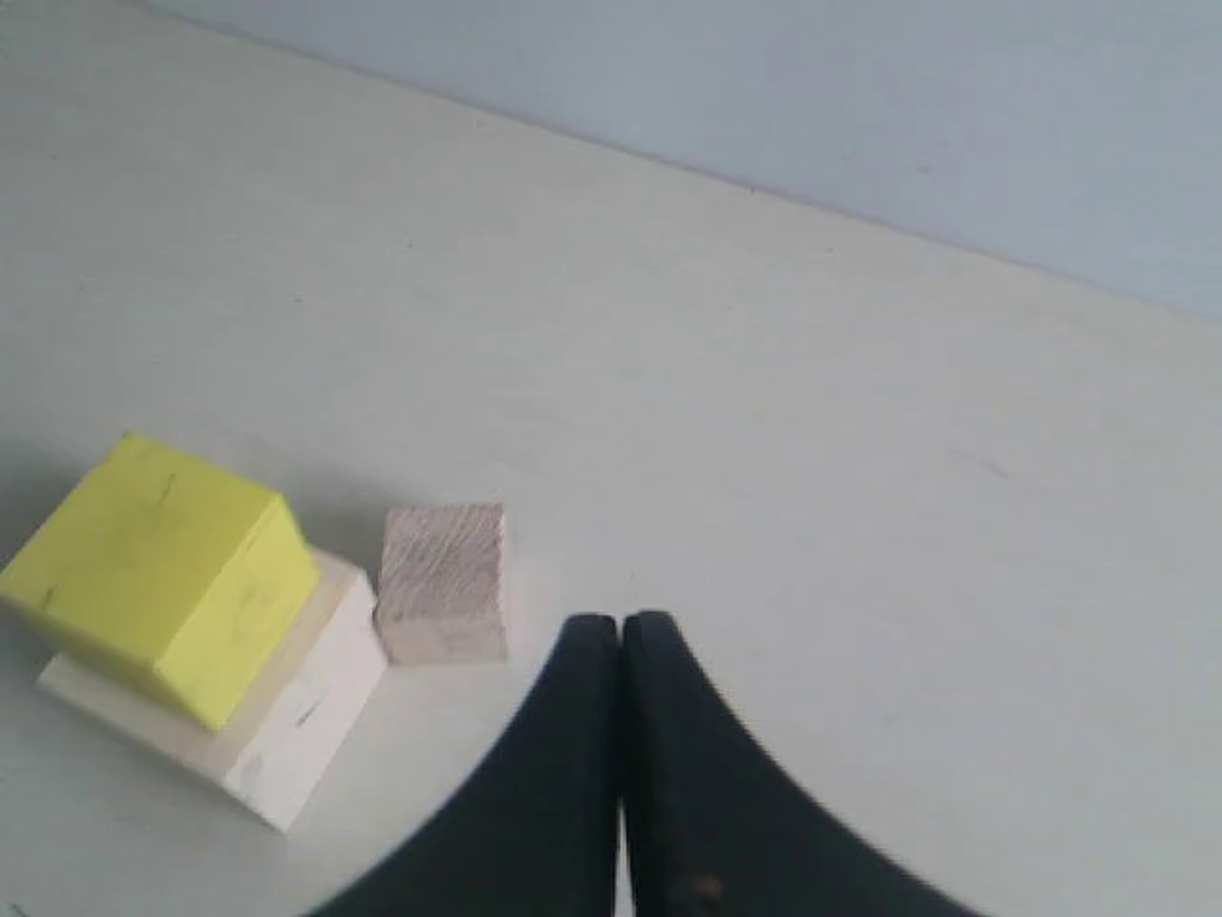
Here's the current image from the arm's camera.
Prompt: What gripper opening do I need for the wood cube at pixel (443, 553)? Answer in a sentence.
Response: The physical width of the wood cube at pixel (443, 553) comes out to 5.0 centimetres.

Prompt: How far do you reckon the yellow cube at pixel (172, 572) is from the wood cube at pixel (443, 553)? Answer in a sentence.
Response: The direct distance between the yellow cube at pixel (172, 572) and the wood cube at pixel (443, 553) works out to 12.3 centimetres.

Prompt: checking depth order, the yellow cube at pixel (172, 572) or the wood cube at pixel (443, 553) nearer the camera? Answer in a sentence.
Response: Of the yellow cube at pixel (172, 572) and the wood cube at pixel (443, 553), nearest the camera position is the yellow cube.

